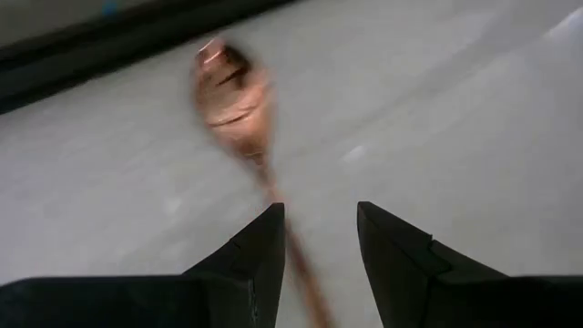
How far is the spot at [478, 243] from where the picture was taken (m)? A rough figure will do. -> 0.19 meters.
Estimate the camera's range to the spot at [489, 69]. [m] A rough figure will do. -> 0.24 meters.
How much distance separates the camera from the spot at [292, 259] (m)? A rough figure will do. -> 0.16 meters.
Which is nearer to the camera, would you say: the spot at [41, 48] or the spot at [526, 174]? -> The spot at [41, 48].
